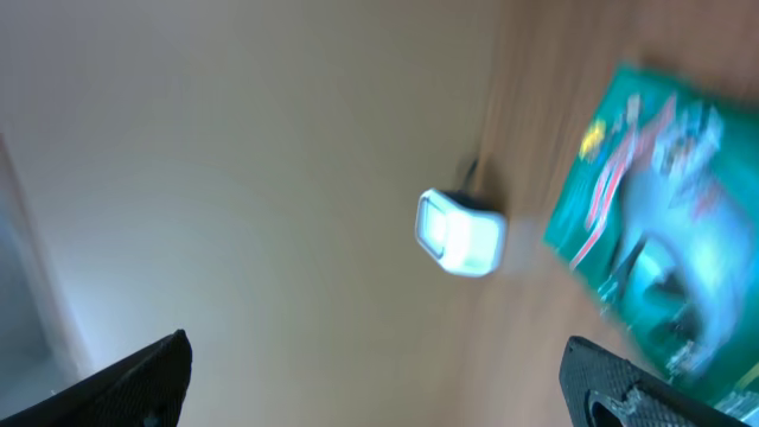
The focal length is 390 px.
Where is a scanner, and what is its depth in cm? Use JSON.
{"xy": [463, 231], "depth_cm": 50.7}
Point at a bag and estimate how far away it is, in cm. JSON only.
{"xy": [658, 279], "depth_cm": 20.2}
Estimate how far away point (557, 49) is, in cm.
38.1
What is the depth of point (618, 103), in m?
0.254
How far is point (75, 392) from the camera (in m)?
0.064
